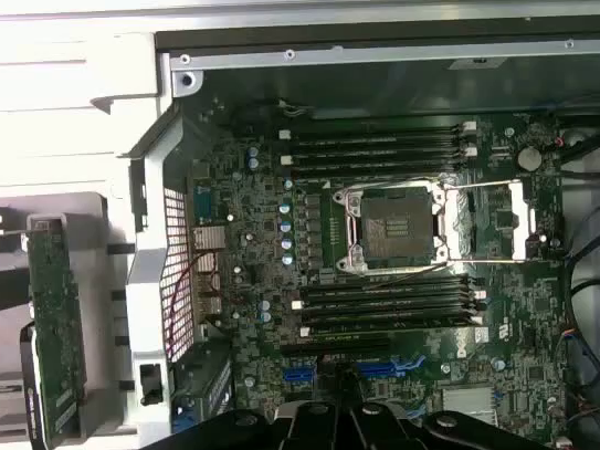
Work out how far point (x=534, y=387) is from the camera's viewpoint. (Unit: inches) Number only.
14.1
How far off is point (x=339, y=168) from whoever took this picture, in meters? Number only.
0.358
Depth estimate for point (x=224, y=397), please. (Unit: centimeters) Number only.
31.9
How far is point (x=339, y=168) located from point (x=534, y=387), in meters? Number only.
0.250
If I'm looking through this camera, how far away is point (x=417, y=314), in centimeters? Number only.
35.6
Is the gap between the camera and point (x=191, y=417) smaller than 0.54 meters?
Yes.
